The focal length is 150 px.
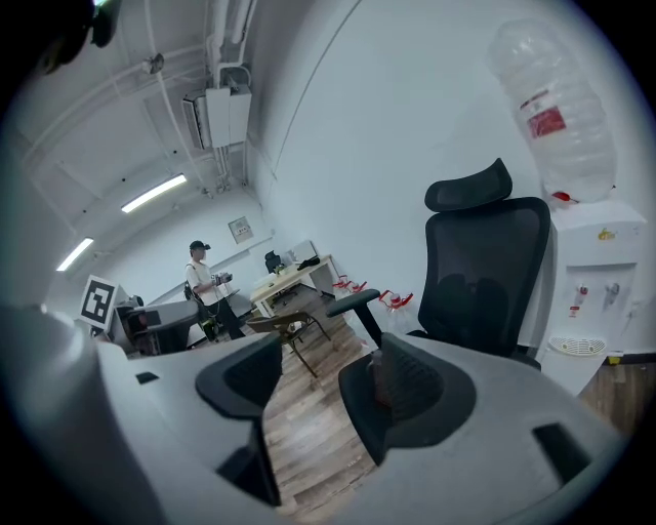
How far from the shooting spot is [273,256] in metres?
3.40

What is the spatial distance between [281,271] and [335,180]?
4.152 ft

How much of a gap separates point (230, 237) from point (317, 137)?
318.0 centimetres

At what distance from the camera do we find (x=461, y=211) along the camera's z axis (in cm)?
51.6

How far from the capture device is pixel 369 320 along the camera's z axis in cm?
64.4

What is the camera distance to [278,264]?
3350mm

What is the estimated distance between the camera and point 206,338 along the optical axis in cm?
283.8

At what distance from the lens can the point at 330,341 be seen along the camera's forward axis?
1463 millimetres

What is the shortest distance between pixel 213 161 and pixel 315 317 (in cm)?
334.0

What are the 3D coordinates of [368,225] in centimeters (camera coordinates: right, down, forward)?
(28.0, -24.3, 108.7)

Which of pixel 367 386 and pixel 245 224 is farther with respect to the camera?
pixel 245 224

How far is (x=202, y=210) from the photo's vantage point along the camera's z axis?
2.94m

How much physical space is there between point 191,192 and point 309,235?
9.942 ft

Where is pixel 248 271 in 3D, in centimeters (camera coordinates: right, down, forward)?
(-193.7, 30.0, 344.2)

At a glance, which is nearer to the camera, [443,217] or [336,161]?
[443,217]

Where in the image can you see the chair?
(482, 277)

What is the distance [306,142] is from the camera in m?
1.17

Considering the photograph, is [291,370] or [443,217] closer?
[443,217]
